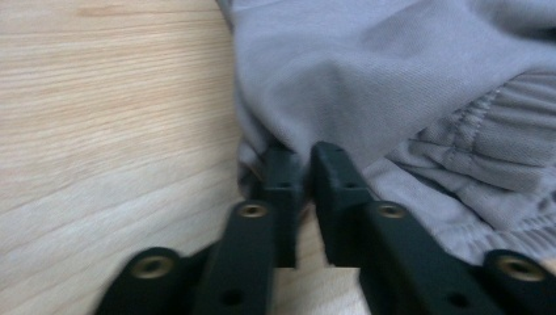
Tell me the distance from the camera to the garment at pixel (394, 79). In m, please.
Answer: ~0.101 m
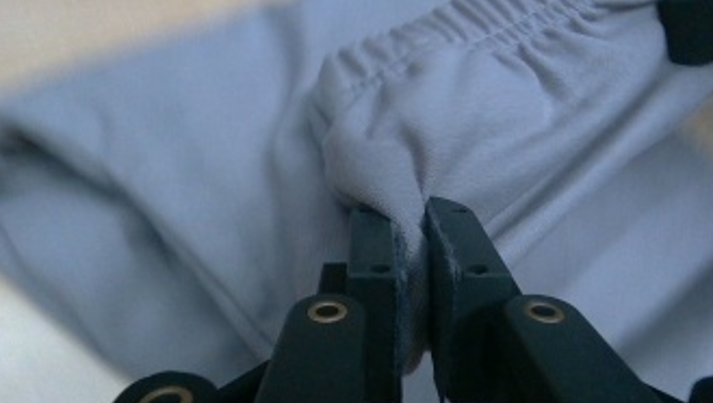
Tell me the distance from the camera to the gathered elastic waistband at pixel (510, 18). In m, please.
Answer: ~0.163 m
